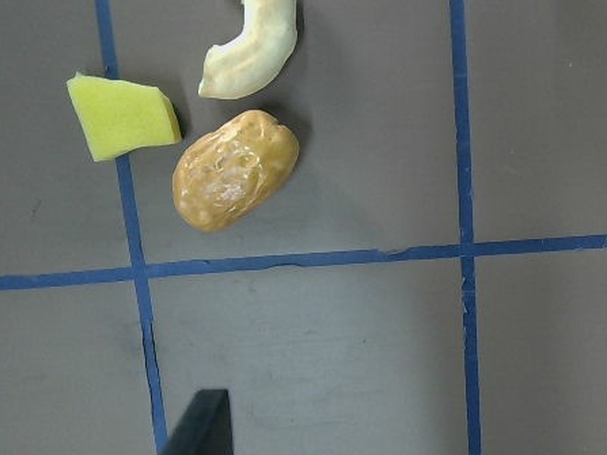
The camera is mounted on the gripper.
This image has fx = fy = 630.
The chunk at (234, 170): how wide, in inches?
2.1 inches.
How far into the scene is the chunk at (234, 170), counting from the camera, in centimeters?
39.8 centimeters.
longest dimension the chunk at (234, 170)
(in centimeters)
9.1 centimeters.
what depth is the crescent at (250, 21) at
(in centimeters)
40.3 centimeters.
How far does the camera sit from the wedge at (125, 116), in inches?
16.3 inches.
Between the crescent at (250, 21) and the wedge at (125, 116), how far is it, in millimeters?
103 millimeters.
